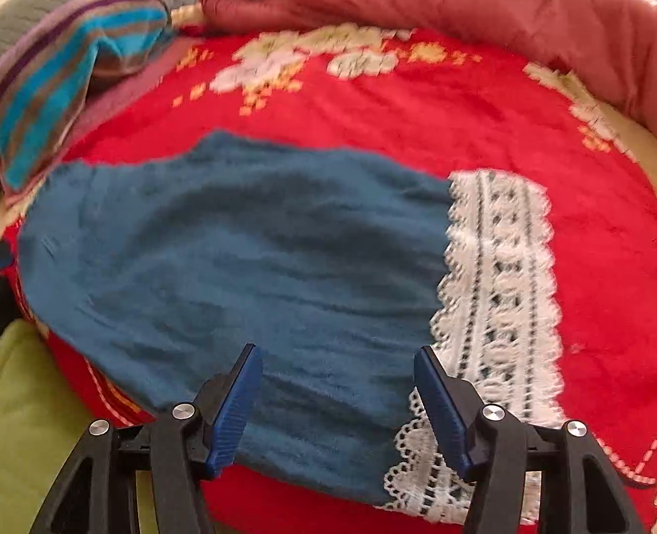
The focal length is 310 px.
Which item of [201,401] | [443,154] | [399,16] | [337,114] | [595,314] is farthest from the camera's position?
[399,16]

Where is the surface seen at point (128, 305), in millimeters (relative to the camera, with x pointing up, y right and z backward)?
(-24, -132, -169)

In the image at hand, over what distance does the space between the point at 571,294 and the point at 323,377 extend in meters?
0.15

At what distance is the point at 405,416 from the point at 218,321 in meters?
0.10

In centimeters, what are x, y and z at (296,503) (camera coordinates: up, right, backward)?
(-10.8, -1.6, -11.0)

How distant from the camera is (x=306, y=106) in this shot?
0.31m

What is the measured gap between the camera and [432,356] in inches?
3.99

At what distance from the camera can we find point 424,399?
0.10m

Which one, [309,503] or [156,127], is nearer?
[309,503]

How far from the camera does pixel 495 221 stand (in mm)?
168

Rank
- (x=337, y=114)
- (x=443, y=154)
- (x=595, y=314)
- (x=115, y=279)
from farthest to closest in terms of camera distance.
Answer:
1. (x=337, y=114)
2. (x=443, y=154)
3. (x=115, y=279)
4. (x=595, y=314)

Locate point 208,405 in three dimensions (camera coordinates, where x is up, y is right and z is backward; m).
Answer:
(-0.040, -0.036, -0.079)

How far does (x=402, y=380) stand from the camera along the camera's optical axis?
130 mm

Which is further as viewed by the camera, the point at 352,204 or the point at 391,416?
the point at 352,204

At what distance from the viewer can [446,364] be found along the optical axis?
12.7 cm

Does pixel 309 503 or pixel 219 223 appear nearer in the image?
pixel 309 503

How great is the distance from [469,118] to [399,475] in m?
0.31

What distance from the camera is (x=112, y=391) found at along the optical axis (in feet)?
0.50

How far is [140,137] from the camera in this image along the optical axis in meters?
0.35

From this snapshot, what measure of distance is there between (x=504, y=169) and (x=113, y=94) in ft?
2.58

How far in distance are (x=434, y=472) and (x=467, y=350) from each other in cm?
5.8

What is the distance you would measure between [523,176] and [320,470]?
248 millimetres

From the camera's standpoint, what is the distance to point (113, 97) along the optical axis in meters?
0.50
